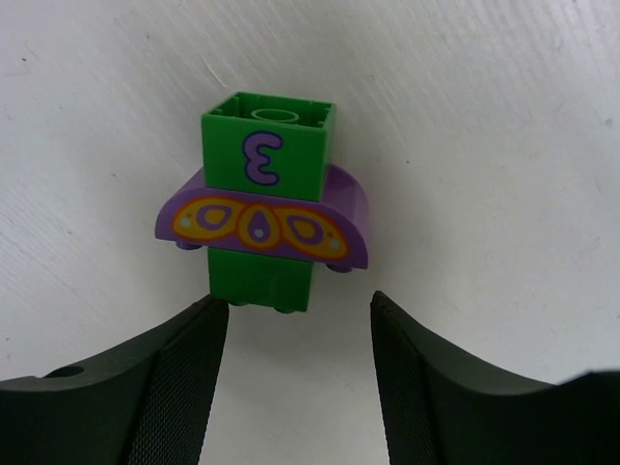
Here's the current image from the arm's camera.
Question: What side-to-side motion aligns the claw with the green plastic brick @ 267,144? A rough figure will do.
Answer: 6 millimetres left.

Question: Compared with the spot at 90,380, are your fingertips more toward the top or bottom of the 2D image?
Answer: Top.

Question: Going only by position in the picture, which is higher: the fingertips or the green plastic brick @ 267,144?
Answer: The green plastic brick @ 267,144.

